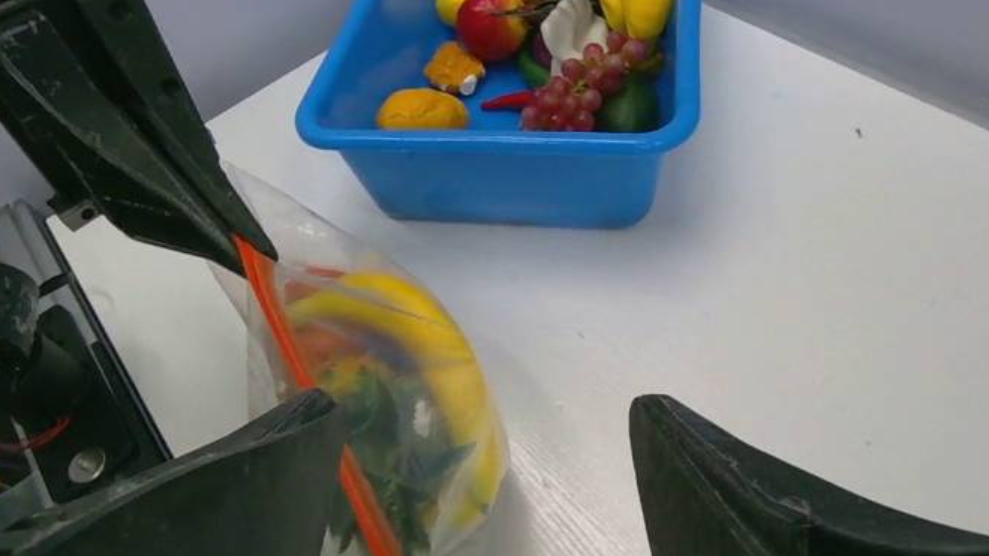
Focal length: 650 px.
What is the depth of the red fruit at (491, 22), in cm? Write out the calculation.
Actual size ≈ 6.7 cm
Opposite edges: (457, 29), (519, 18)
Apparent size = sqrt((519 - 457)^2 + (29 - 18)^2) = 63 px
Depth = focal length * actual size / apparent size = 650 * 6.7 / 63 = 69.1 cm
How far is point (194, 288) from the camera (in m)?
0.598
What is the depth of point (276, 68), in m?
0.785
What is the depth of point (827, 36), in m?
0.661
